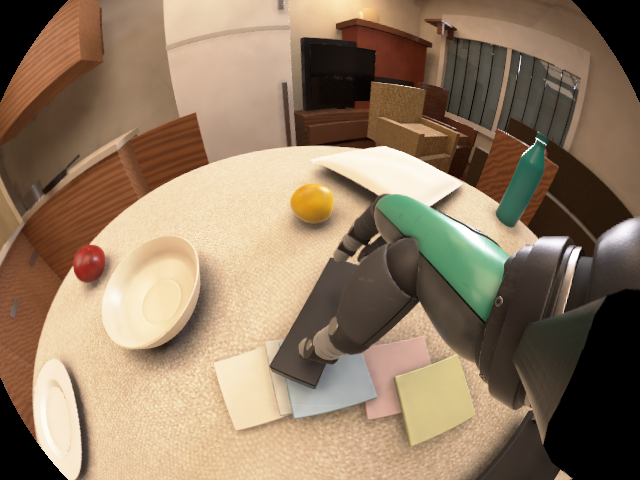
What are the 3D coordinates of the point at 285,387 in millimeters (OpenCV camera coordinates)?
(-37, 157, 183)

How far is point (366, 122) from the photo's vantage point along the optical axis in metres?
2.020

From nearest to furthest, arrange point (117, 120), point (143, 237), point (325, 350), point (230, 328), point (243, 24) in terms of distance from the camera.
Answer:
point (325, 350) < point (230, 328) < point (143, 237) < point (243, 24) < point (117, 120)

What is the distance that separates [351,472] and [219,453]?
0.146 metres

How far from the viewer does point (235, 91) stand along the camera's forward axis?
3.670 feet

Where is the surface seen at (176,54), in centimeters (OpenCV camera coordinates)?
(-91.2, -117.9, 72.5)

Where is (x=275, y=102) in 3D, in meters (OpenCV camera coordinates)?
(-0.332, -1.027, 1.311)

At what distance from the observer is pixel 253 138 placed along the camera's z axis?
4.686ft

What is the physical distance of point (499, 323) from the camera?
4.3cm

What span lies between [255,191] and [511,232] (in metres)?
0.645

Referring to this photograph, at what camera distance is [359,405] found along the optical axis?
179 mm

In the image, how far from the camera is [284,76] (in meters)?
1.194

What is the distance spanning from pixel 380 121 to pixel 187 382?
6.110 feet

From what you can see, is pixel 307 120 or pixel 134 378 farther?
pixel 307 120

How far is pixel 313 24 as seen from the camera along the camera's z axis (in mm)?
1413

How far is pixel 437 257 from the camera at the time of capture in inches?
2.93

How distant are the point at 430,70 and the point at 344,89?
1.673m

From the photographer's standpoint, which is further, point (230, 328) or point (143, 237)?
point (143, 237)

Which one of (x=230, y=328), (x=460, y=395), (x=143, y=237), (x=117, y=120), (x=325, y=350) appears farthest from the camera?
(x=117, y=120)

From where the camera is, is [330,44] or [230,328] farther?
[330,44]

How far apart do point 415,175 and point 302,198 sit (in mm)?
270

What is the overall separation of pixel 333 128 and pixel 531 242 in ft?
6.482

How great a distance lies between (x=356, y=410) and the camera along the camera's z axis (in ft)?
0.574
